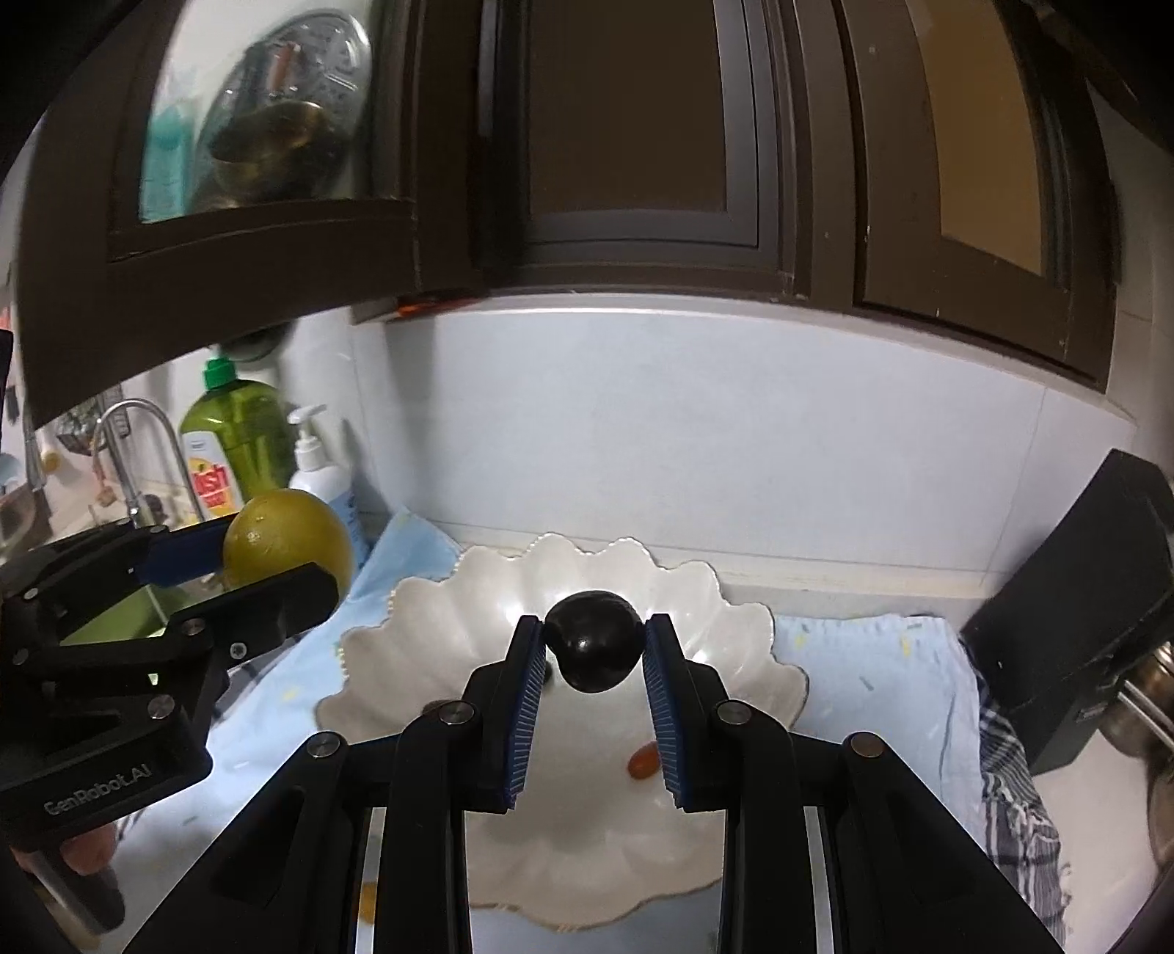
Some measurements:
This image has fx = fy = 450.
Q1. Does nudging the dark round fruit at (593,630) on its left side, as the camera sees it, move it farther or closer, relative to the green bottle at (238,442)?
A1. Farther.

Q2. If the green bottle at (238,442) is nudged a bit to the right in the camera view, does the horizontal gap between it and the dark round fruit at (593,630) shrink?
A2. Yes.

Q3. When painting this scene from back to front, would the green bottle at (238,442) be painted after the dark round fruit at (593,630)?
A3. No.

Q4. After turning the picture upside down, would the dark round fruit at (593,630) end up nearer the bottom edge than the green bottle at (238,442)?
A4. No.

